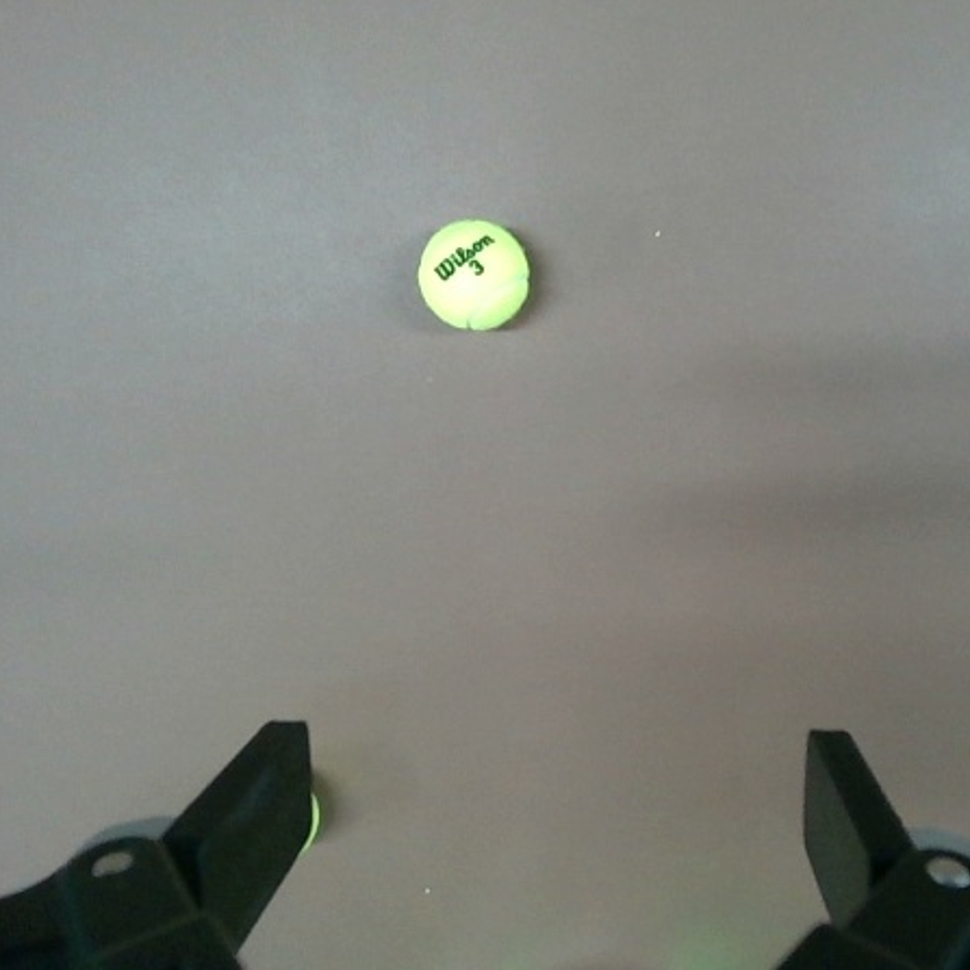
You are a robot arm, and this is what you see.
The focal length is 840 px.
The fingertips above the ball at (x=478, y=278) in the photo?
no
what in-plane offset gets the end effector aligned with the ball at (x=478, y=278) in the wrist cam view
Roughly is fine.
left by 7 cm and up by 14 cm
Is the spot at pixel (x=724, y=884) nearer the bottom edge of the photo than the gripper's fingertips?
yes
